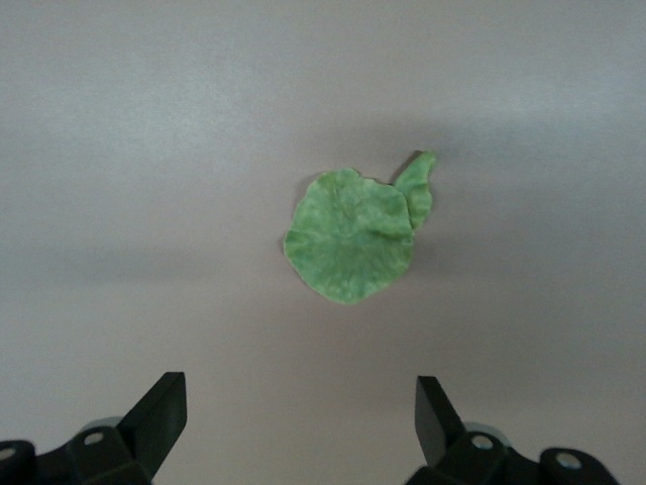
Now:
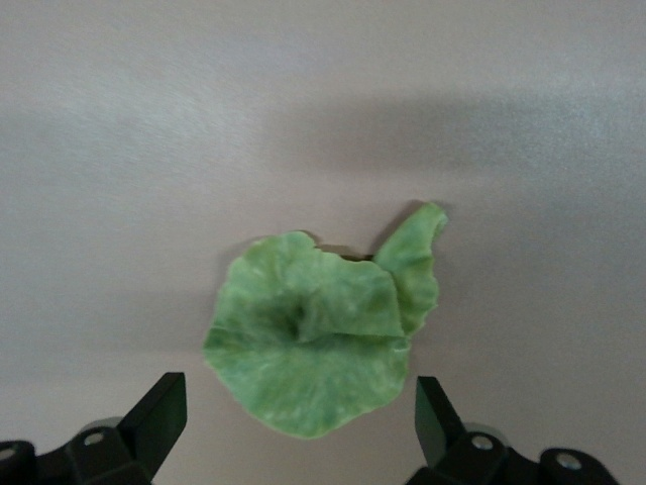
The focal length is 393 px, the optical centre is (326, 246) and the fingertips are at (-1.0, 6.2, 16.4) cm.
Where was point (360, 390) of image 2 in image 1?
[382, 270]
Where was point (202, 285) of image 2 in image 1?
[286, 201]
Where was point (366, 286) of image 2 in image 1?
[389, 200]
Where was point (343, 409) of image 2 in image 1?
[371, 284]
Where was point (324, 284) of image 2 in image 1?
[364, 199]
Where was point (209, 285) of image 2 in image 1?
[291, 201]
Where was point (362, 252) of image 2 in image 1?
[386, 181]
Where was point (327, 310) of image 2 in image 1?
[365, 215]
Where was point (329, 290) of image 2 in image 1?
[367, 202]
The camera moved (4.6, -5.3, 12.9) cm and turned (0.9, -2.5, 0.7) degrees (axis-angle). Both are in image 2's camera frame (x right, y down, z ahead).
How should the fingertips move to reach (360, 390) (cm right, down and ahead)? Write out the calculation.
Same point in image 1: (382, 270)
Lens distortion: small
With the camera's turn undone = (382, 270) rotated by (-0.9, 2.5, -0.7) degrees = (400, 276)
Shift in y = 276 - 390 = -114 px
Pixels from centre = 276 - 246 = 30 px
Depth = (focal length * move down - pixels from centre * move ahead) / shift = (393 * (-5.3) - 30 * 12.9) / (-114) = (-2082.9 - 387) / (-114) = -2469.9 / (-114) = 21.7 cm
Right of the camera = (x - centre x) * depth / focal length = (360 - 326) * 21.7 / 393 = 1.9 cm
Down from the camera = (y - centre y) * depth / focal length = (390 - 246) * 21.7 / 393 = 8.0 cm
Offset = (right, down, depth) - fingertips = (1.9, 8.0, 21.7) - (-1.0, 6.2, 16.4) = (2.9, 1.8, 5.3) cm
Between the fingers? no
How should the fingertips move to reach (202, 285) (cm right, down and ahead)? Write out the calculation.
Same point in image 1: (286, 201)
Lens distortion: small
With the camera's turn undone = (286, 201) rotated by (-0.9, 2.5, -0.7) degrees = (303, 208)
Shift in x = 303 - 202 = 101 px
Pixels from centre = 303 - 326 = -23 px
Depth = (focal length * move right - pixels from centre * move ahead) / shift = (393 * 4.6 - (-23) * 12.9) / 101 = (1807.8 - (-296.7)) / 101 = 2104.5 / 101 = 20.8 cm
Right of the camera = (x - centre x) * depth / focal length = (202 - 326) * 20.8 / 393 = -6.6 cm
Down from the camera = (y - centre y) * depth / focal length = (285 - 246) * 20.8 / 393 = 2.1 cm
Offset = (right, down, depth) - fingertips = (-6.6, 2.1, 20.8) - (-1.0, 6.2, 16.4) = (-5.6, -4.1, 4.4) cm
Between the fingers? no
